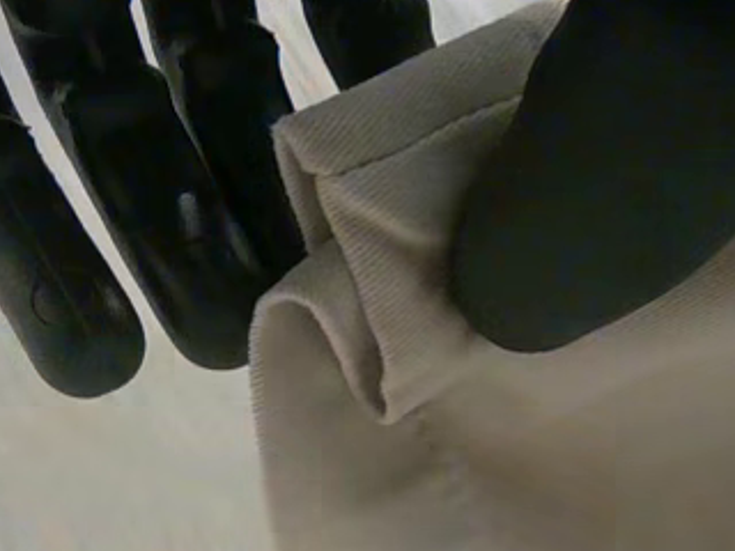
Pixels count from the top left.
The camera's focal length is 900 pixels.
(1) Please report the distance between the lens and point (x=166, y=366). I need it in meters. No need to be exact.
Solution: Approximately 0.66 m.
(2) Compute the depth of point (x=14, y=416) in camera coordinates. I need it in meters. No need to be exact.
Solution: Somewhere near 0.65 m.
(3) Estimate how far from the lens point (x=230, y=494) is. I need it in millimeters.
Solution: The camera is 620 mm from point (x=230, y=494).
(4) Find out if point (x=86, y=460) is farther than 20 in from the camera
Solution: Yes
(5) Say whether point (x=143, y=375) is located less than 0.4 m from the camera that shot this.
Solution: No
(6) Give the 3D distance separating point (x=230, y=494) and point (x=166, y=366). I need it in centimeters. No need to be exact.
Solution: Estimated: 11 cm.
